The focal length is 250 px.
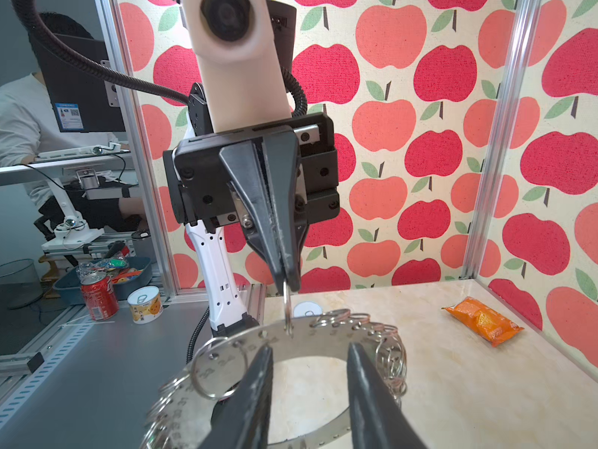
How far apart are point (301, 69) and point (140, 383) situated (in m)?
0.776

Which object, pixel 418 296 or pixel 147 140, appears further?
pixel 418 296

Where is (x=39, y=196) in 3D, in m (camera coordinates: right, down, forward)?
(-1.208, -0.123, 1.223)

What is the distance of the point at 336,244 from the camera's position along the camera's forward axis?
823 mm

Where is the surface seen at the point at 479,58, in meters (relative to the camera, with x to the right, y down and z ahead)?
(0.500, -0.431, 0.655)

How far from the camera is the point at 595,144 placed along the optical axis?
510 millimetres

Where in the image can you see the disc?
(253, 338)

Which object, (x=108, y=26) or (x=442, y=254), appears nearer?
(x=108, y=26)

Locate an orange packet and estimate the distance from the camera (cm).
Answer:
(482, 320), 61.3 cm

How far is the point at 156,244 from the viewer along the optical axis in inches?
29.88

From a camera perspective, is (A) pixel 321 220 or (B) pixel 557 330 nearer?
(A) pixel 321 220

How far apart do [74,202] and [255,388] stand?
1511 millimetres

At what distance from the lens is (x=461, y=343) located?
610 mm

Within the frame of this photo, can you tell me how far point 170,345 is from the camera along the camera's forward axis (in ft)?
2.133

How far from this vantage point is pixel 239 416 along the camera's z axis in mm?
65

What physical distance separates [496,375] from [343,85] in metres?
0.730

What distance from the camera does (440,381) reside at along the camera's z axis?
530mm

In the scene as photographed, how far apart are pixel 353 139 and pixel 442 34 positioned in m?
0.337

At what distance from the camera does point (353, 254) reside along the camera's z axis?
84.2 centimetres
